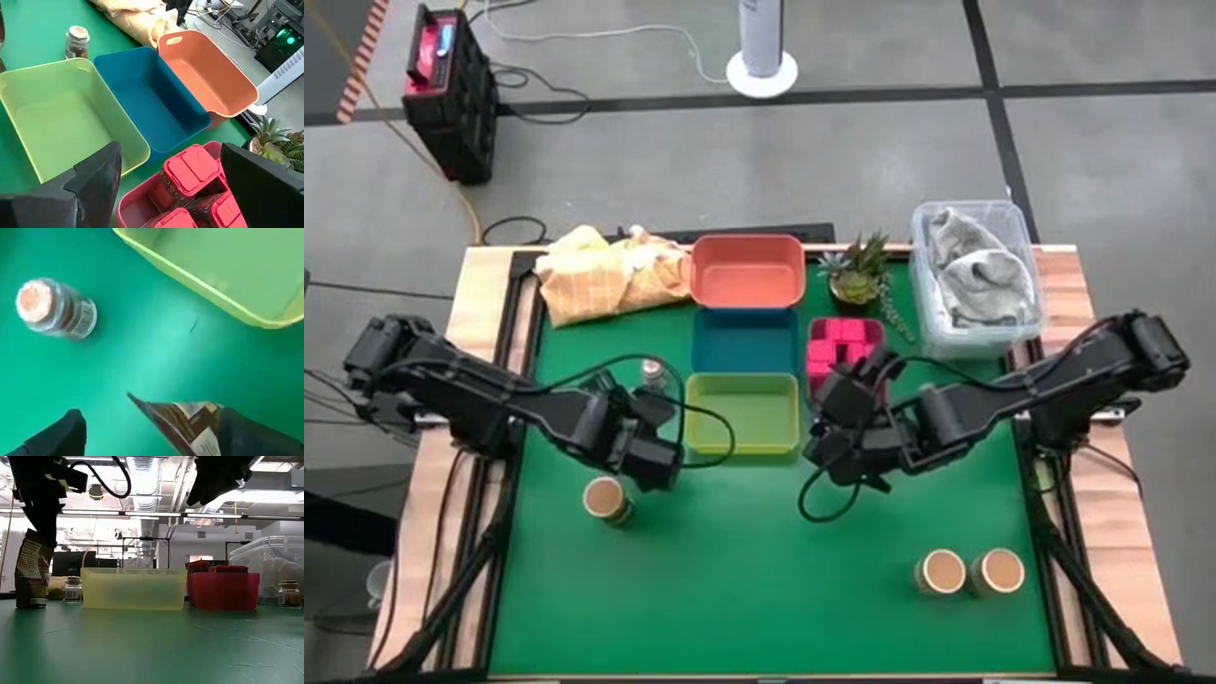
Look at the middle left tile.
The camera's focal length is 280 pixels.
| distance camera to the tiny jar at x=55, y=308 | 20.4 centimetres |
| the tiny jar at x=55, y=308 span across | 4.2 centimetres |
| max dimension of the tiny jar at x=55, y=308 | 6.9 centimetres |
